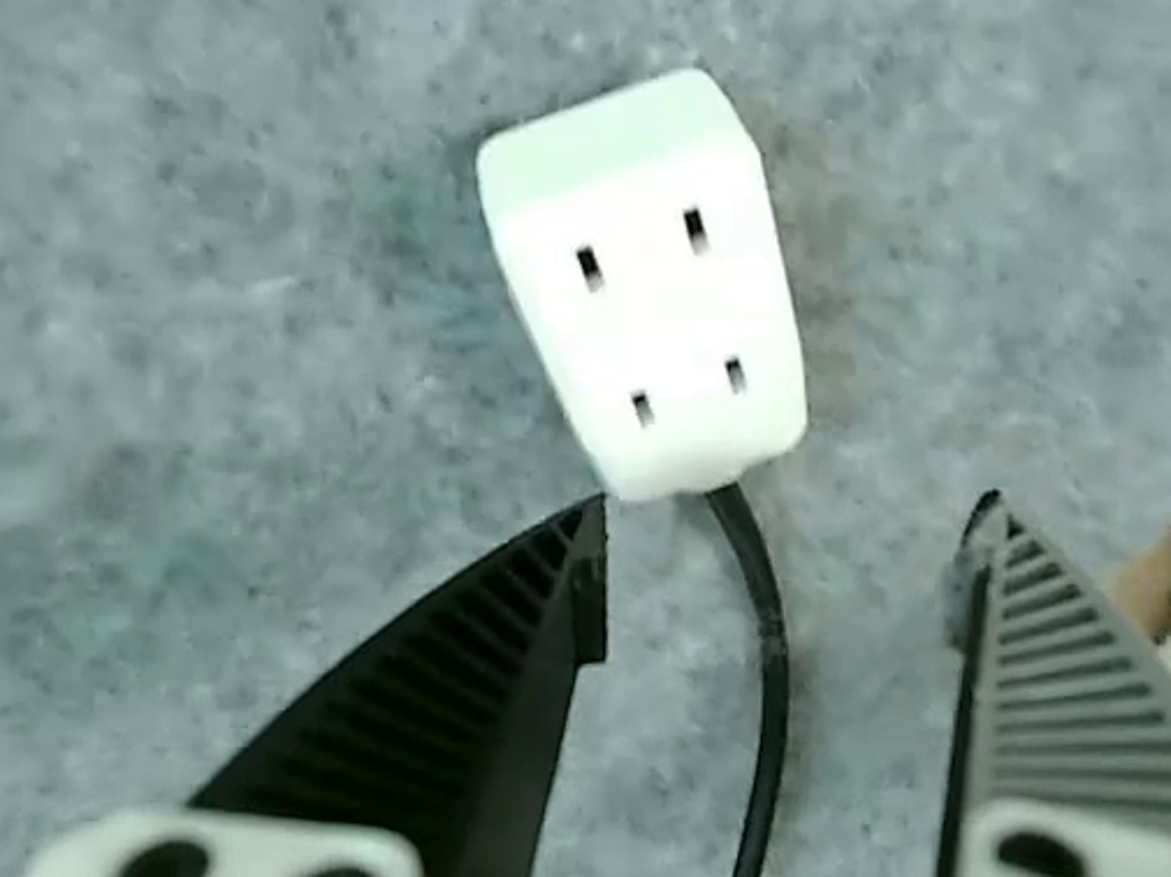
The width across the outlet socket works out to 29 mm.
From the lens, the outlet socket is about 112 mm away.
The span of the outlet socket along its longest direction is 49 mm.
